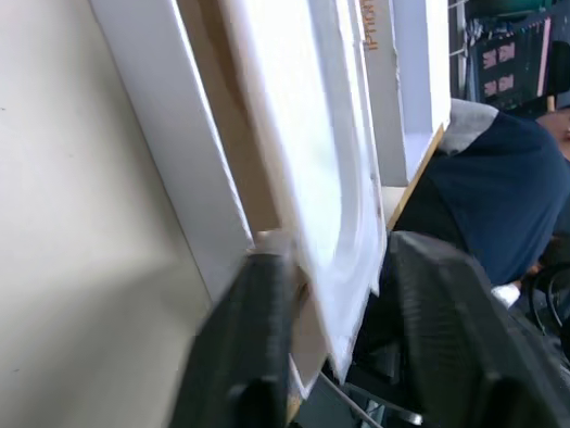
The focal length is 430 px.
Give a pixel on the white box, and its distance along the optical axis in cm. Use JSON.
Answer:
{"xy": [149, 96], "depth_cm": 8.9}

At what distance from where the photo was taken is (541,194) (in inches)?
33.83

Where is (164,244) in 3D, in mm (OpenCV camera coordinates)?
(-28, 7, 100)

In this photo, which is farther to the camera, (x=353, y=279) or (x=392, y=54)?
(x=392, y=54)

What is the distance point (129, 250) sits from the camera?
9.3cm

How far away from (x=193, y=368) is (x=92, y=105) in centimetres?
5.4

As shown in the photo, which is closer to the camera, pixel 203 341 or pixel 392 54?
pixel 203 341

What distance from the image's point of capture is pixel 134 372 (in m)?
0.10

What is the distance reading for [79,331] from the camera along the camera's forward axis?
84 mm

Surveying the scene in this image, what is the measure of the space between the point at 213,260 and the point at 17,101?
0.05m

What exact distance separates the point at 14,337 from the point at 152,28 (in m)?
0.06

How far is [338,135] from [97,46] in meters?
0.08

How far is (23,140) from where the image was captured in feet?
0.25

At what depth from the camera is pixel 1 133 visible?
72 mm

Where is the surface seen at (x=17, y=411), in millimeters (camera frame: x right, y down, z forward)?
(-47, 35, 76)

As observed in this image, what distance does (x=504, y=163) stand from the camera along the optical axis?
2.902 feet

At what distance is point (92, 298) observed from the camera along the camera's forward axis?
87 millimetres

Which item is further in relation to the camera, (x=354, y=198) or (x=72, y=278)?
(x=354, y=198)
